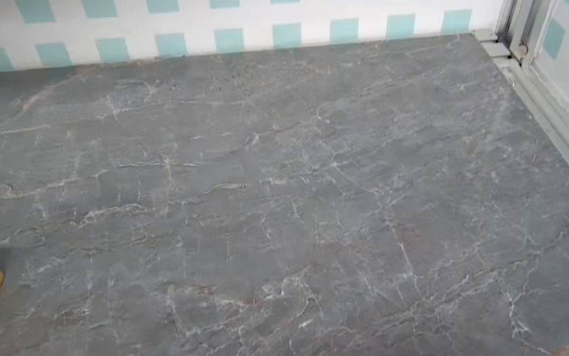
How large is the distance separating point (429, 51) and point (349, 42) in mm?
98

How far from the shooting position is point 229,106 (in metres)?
0.39

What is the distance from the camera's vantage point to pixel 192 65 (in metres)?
0.43

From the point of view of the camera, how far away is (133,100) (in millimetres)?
400

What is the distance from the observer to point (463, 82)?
15.56 inches

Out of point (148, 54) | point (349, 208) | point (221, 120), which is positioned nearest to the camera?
point (349, 208)

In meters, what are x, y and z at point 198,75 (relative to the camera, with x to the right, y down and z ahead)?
(-0.079, -0.088, 0.425)

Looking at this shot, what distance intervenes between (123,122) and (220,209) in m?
0.13

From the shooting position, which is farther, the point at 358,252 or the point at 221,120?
the point at 221,120

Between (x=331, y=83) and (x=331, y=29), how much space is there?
11.0 cm

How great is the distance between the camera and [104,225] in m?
0.30

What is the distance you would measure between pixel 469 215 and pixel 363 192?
70mm

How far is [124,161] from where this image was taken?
1.133 feet

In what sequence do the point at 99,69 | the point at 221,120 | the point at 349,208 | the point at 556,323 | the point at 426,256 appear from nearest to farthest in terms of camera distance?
the point at 556,323 < the point at 426,256 < the point at 349,208 < the point at 221,120 < the point at 99,69

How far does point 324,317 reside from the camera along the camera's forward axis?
24.5 centimetres

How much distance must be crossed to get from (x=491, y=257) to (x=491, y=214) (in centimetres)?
3.3

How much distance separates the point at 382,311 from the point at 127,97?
0.28 metres

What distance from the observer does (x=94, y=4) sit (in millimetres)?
457

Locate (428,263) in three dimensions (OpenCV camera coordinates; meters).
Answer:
(0.086, 0.047, 0.266)

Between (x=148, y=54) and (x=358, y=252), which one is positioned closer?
(x=358, y=252)

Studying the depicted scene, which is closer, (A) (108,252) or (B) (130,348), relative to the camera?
(B) (130,348)

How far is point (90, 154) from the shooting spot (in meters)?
0.35

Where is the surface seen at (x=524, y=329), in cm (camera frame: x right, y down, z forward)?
(12.6, 7.5, 23.3)
